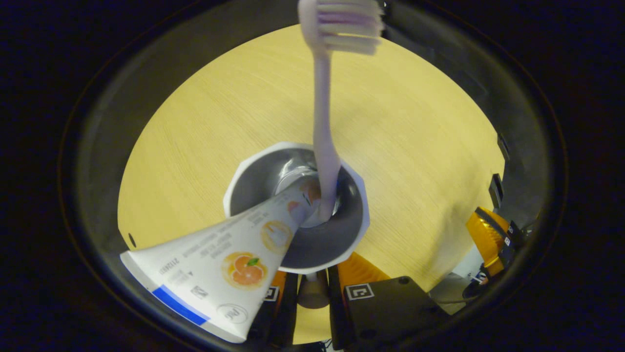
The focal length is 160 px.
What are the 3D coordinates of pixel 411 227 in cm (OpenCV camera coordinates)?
(14.0, 7.6, 18.0)

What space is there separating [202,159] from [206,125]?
0.233ft

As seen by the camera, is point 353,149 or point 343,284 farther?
point 353,149

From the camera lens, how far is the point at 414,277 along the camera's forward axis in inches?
6.74

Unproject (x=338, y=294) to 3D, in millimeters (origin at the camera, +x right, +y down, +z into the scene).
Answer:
(13, 68, 59)

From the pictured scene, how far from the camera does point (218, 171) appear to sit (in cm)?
20.3

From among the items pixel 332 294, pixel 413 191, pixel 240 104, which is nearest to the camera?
pixel 332 294

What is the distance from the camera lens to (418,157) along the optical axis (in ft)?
0.62

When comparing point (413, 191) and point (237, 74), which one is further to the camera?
point (237, 74)

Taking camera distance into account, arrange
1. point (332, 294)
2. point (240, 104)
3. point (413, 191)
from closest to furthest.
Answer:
1. point (332, 294)
2. point (413, 191)
3. point (240, 104)

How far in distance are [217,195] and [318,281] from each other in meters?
0.20

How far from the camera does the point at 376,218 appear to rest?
18.4 cm

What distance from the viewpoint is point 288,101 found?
0.21 metres

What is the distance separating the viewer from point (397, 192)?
18.6 cm

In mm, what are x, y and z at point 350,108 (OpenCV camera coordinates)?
(54, -116, 200)

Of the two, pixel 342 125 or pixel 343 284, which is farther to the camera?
pixel 342 125

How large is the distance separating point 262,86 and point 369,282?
1.023 feet

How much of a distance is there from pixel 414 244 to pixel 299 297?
200 millimetres

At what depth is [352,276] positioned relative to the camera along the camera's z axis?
74 mm

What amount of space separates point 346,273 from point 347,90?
0.846ft

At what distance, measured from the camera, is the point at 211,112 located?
21.7cm

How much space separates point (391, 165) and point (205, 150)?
0.28 m

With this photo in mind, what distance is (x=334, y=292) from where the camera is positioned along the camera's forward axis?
0.06m
